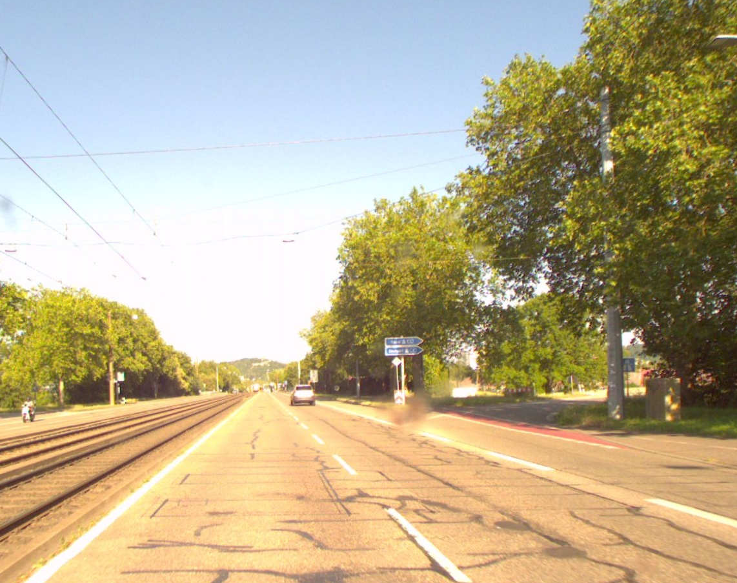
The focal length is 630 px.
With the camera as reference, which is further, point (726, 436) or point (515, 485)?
point (726, 436)

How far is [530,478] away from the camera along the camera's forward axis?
10457 mm

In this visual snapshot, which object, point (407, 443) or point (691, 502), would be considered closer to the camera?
point (691, 502)

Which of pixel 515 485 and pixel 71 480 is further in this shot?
pixel 71 480

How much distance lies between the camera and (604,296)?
22032mm

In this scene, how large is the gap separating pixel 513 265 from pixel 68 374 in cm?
5606

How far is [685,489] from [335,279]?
1741 inches

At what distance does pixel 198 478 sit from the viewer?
9.97 meters

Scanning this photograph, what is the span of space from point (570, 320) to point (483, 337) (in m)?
20.0

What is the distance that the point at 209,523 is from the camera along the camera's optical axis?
664cm

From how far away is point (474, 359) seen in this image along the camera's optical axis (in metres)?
55.2

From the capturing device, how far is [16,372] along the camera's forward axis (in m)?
65.0

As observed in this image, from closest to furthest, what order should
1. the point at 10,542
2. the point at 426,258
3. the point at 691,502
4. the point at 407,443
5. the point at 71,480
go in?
the point at 10,542
the point at 691,502
the point at 71,480
the point at 407,443
the point at 426,258

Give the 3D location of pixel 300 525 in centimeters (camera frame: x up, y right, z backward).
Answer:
(-253, -76, -661)

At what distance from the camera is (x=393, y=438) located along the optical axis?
18266mm

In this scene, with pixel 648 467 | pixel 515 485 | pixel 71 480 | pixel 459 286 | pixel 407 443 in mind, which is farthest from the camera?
pixel 459 286

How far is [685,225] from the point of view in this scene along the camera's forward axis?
2494 cm

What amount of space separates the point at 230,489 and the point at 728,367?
90.7ft

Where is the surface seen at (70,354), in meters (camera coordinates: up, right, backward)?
(-6.96, -35.10, -68.37)

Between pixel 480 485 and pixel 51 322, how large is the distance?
69569 mm

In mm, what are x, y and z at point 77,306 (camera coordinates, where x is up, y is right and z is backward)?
(-1294, -30926, -62329)

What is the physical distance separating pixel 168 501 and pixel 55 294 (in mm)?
69830

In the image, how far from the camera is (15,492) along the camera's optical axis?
938 cm
